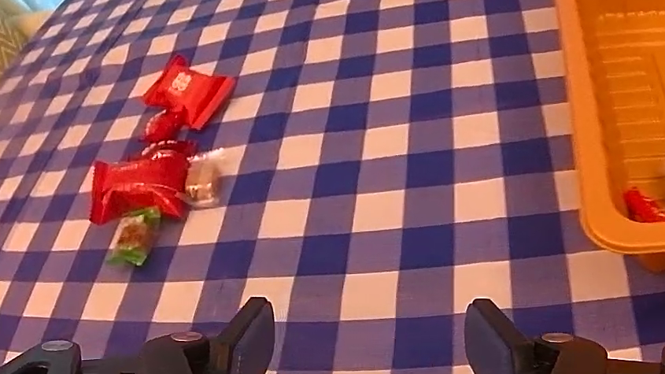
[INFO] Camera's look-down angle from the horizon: 45°
